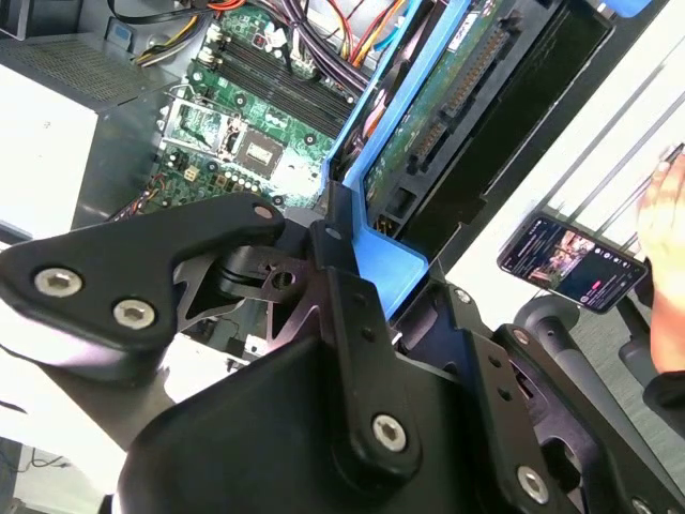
**Question:** Width of the phone greater than 2 inches? Answer yes or no.
**Answer:** yes

**Question:** Quick one: depth of the phone? Measure in inches.
**Answer:** 18.8 inches

